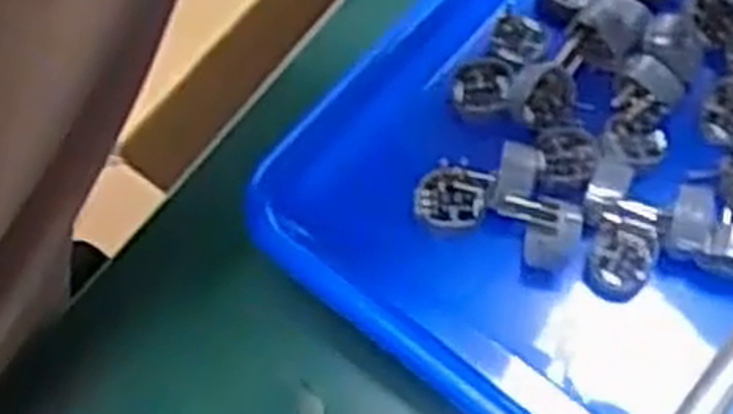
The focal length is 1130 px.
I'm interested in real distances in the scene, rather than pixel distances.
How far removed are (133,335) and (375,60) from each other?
0.15 m

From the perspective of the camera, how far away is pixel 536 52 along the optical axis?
1.593 ft

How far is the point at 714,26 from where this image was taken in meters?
0.48

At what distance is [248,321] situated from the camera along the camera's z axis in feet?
1.51

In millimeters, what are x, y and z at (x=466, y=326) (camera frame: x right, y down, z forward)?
(42, 49, 467)

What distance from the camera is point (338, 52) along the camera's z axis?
1.617ft

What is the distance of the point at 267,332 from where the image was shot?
0.46 m

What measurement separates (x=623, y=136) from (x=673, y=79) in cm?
3.3

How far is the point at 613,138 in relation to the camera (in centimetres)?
46.6

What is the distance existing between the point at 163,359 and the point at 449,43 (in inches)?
7.04

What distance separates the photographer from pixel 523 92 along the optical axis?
0.48 metres

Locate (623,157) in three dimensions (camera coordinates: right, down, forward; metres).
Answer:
(0.106, -0.021, 0.463)

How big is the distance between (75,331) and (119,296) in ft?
0.07

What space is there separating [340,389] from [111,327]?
9.6 cm

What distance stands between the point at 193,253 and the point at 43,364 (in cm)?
7.2

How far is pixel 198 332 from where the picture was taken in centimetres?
46.0

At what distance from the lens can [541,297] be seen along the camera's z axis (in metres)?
0.46

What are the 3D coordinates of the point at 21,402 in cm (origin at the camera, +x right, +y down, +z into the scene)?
(-13.4, 7.6, 45.3)
